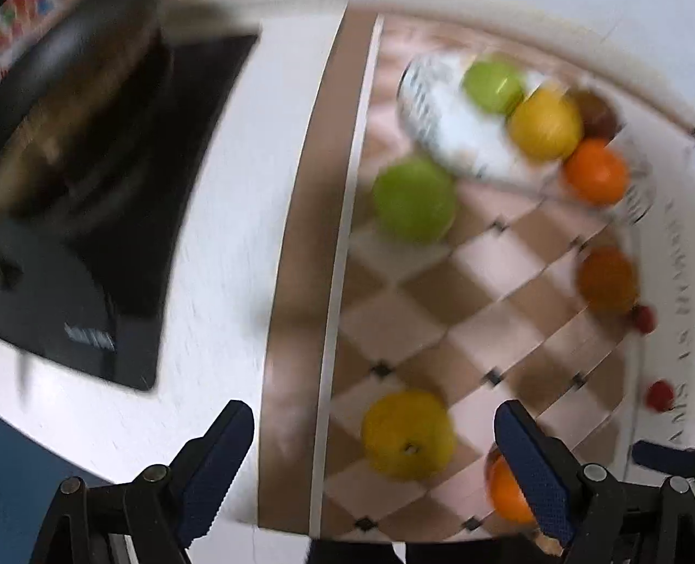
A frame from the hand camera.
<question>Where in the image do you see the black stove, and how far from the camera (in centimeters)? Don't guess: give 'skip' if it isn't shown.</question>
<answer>(97,245), 25 centimetres</answer>
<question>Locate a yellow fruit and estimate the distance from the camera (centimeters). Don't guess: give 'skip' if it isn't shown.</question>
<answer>(407,441), 17 centimetres</answer>
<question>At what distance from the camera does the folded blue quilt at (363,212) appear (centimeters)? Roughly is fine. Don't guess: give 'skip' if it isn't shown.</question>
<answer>skip</answer>
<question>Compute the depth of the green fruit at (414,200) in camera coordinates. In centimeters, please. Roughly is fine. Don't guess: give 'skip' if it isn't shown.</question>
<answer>20</answer>
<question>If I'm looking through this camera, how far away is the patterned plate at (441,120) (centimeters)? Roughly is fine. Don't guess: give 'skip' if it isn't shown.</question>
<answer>26</answer>
